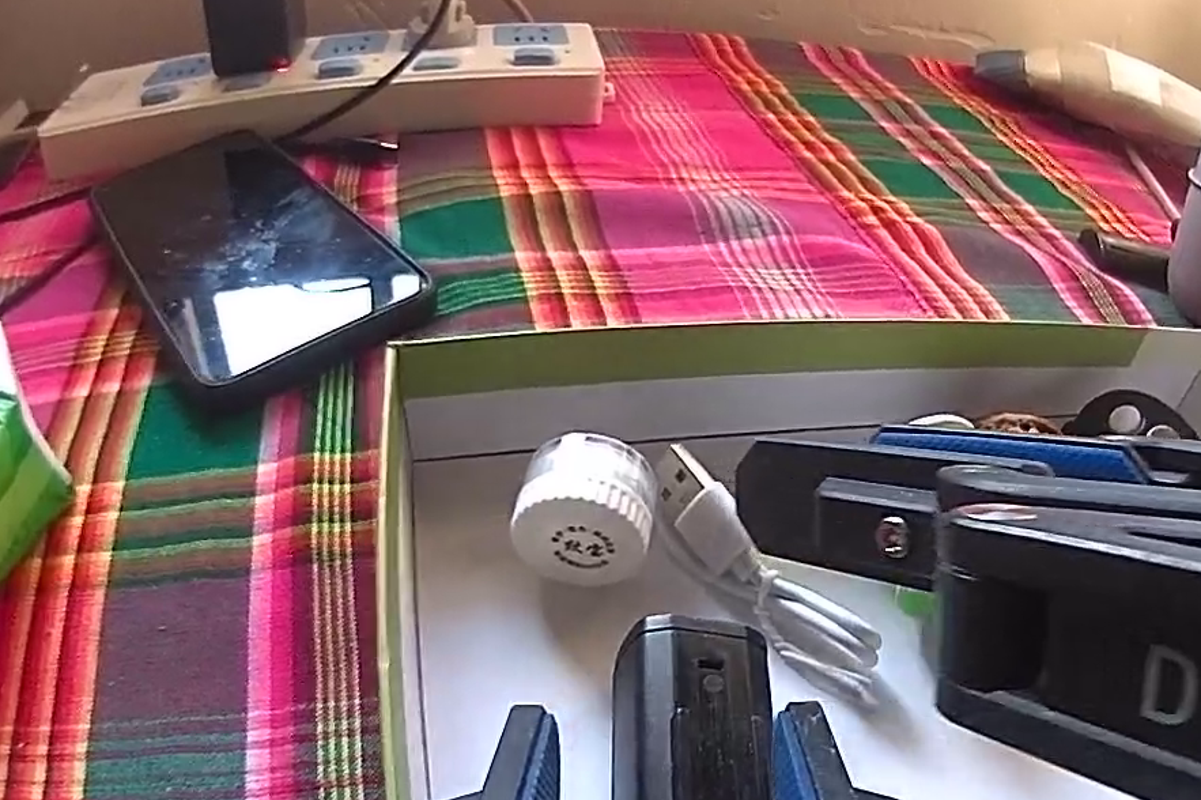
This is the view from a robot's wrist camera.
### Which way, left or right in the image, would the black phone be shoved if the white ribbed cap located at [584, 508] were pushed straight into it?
left

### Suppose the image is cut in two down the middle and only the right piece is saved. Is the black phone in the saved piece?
no

